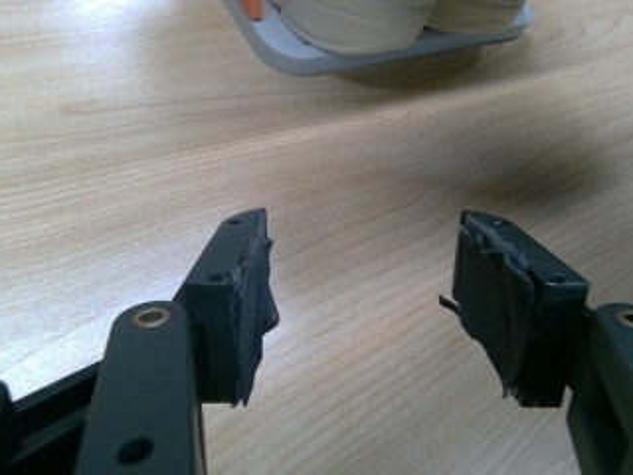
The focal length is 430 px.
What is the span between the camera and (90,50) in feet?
0.67

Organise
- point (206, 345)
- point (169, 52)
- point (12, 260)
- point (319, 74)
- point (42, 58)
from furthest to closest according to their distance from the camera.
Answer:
point (319, 74) → point (169, 52) → point (42, 58) → point (12, 260) → point (206, 345)

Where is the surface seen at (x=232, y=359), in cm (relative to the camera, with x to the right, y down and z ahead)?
(-1.5, 2.2, 7.8)

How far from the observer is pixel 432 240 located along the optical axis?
21.8cm

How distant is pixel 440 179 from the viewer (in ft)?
0.79

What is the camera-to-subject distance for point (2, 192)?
16.3cm

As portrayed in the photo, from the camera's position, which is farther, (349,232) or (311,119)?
(311,119)

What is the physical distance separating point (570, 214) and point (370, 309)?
157 mm

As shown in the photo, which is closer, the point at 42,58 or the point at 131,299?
the point at 131,299

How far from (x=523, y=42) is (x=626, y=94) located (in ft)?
0.34

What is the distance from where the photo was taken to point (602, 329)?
0.223 ft

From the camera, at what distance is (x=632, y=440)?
5.6 centimetres

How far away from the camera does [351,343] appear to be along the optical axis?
0.18 metres

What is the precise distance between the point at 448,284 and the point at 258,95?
0.14 metres

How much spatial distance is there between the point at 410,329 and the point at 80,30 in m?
0.21

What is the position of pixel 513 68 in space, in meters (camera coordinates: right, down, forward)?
(0.146, -0.125, 0.315)

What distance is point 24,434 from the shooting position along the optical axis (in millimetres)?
61
